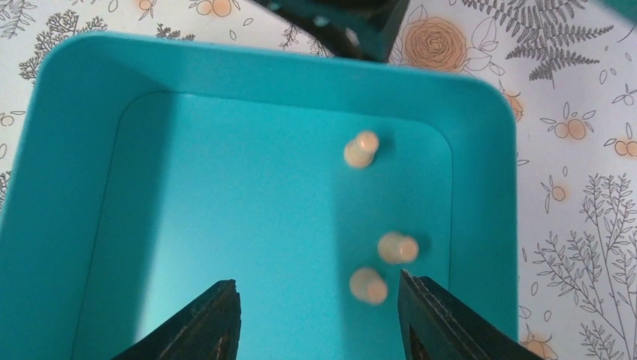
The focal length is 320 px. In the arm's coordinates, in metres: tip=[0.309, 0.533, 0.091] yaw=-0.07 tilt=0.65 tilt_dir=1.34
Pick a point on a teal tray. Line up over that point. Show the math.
Teal tray: at (186, 187)
Spot straight below the gripper: (310, 276)
Gap right in the picture ≈ -0.066 m
Gap up in the picture ≈ 0.045 m
Picture right, in the arm's axes = (cos(yaw), sin(yaw)) = (cos(-0.07), sin(-0.07)) = (0.998, -0.070)
Picture up, in the arm's axes = (-sin(yaw), cos(yaw)) = (0.070, 0.998)
Move = gap right × picture right + gap up × picture up = -0.066 × (0.998, -0.070) + 0.045 × (0.070, 0.998) = (-0.063, 0.050) m
New position = tip + move = (0.309, 0.533) + (-0.063, 0.050) = (0.246, 0.583) m
Distance to move = √((-0.063)² + 0.050²) = 0.080 m
Lined up to begin with (within 0.02 m)? 0.080 ≥ 0.02, so no
